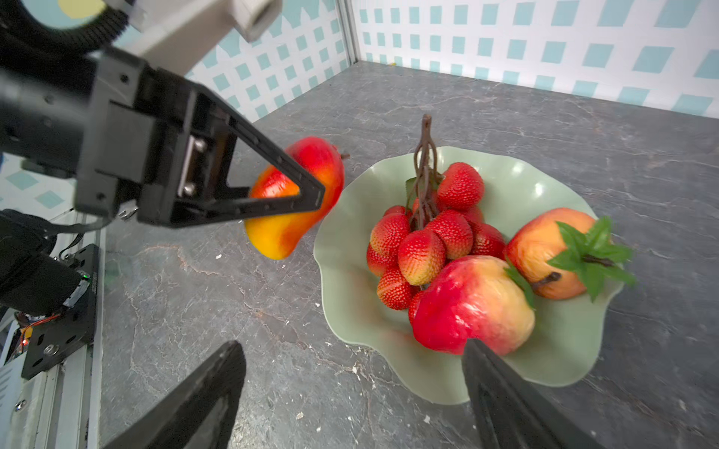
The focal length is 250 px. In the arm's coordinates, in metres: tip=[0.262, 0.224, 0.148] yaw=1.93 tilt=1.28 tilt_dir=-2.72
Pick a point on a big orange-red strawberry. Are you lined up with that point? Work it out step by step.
Big orange-red strawberry: pixel (460, 192)
Spot straight below the gripper: (392, 424)
Error right in the picture ≈ 0.084 m
Error up in the picture ≈ 0.134 m
Picture right, in the arm's axes = (cos(yaw), sin(yaw)) = (cos(1.93), sin(1.93)) = (-0.352, 0.936)
Picture up, in the arm's axes = (-sin(yaw), cos(yaw)) = (-0.936, -0.352)
Move = error right × picture right + error up × picture up = 0.084 × (-0.352, 0.936) + 0.134 × (-0.936, -0.352) = (-0.155, 0.031) m
New position = tip + move = (0.262, 0.224) + (-0.155, 0.031) = (0.107, 0.255) m
Length of the move = √((-0.155)² + 0.031²) = 0.158 m
Lined up (within 0.02 m)? 0.158 ≥ 0.02, so no
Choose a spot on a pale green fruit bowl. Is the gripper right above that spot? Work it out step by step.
Pale green fruit bowl: pixel (552, 360)
Spot straight below the gripper: (392, 424)
Error right in the picture ≈ 0.103 m
Error up in the picture ≈ 0.016 m
Picture right, in the arm's axes = (cos(yaw), sin(yaw)) = (cos(1.93), sin(1.93)) = (-0.352, 0.936)
Picture up, in the arm's axes = (-sin(yaw), cos(yaw)) = (-0.936, -0.352)
Move = error right × picture right + error up × picture up = 0.103 × (-0.352, 0.936) + 0.016 × (-0.936, -0.352) = (-0.051, 0.091) m
New position = tip + move = (0.262, 0.224) + (-0.051, 0.091) = (0.211, 0.315) m
Length of the move = √((-0.051)² + 0.091²) = 0.104 m
Lined up (within 0.02 m)? 0.104 ≥ 0.02, so no
